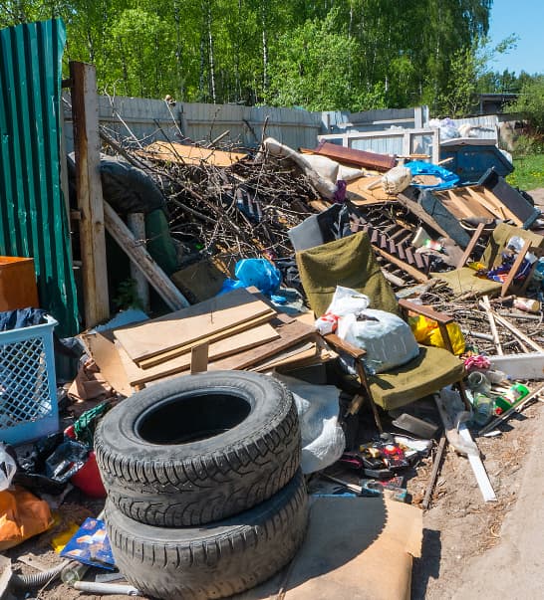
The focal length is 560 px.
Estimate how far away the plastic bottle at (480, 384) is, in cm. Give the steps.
Edge pixels: (466, 382), (490, 382)
Physical span ~ 18.7 cm
Apparent span = 490 - 466 = 24 px
Distance = focal length * physical span / apparent span = 560 * 18.7 / 24 = 436.3 cm
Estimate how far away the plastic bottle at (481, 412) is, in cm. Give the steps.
Edge pixels: (479, 392), (481, 427)
Physical span ~ 25.7 cm
Apparent span = sqrt((481 - 479)**2 + (427 - 392)**2) = 35 px
Distance = focal length * physical span / apparent span = 560 * 25.7 / 35 = 411.2 cm
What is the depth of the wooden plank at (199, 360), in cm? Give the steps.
Edge pixels: (200, 343), (199, 373)
Physical span ~ 17.6 cm
Apparent span = sqrt((200 - 199)**2 + (373 - 343)**2) = 30 px
Distance = focal length * physical span / apparent span = 560 * 17.6 / 30 = 328.5 cm
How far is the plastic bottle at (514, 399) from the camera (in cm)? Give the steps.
Edge pixels: (495, 411), (528, 387)
Physical span ~ 31.8 cm
Apparent span = sqrt((528 - 495)**2 + (411 - 387)**2) = 41 px
Distance = focal length * physical span / apparent span = 560 * 31.8 / 41 = 434.3 cm
